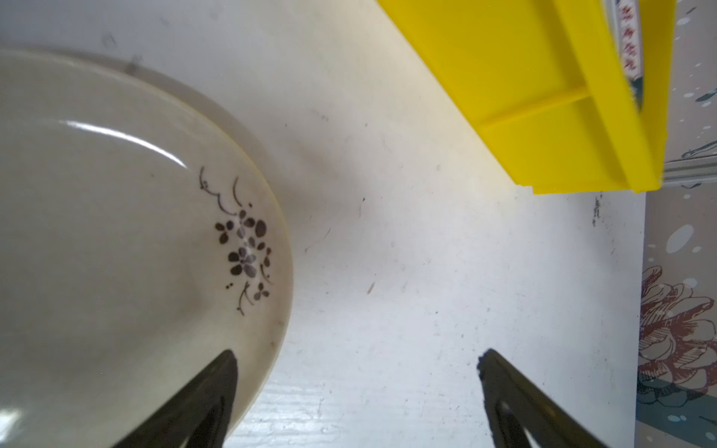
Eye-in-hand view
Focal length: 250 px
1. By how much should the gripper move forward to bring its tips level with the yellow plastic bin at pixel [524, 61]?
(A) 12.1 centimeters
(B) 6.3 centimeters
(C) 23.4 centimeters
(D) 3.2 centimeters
(A) 12.1 centimeters
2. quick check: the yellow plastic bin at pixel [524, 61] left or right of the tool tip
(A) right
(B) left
(A) right
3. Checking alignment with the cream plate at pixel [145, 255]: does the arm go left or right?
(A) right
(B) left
(B) left
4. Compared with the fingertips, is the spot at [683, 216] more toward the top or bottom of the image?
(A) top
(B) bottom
(A) top
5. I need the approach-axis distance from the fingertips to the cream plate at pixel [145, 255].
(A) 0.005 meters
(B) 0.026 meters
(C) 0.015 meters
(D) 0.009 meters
(B) 0.026 meters
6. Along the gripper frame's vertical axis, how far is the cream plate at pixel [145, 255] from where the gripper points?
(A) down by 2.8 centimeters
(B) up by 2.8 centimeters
(B) up by 2.8 centimeters
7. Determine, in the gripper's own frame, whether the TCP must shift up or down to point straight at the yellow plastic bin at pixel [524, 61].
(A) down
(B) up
(B) up
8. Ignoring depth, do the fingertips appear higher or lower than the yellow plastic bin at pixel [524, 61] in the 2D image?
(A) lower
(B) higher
(A) lower
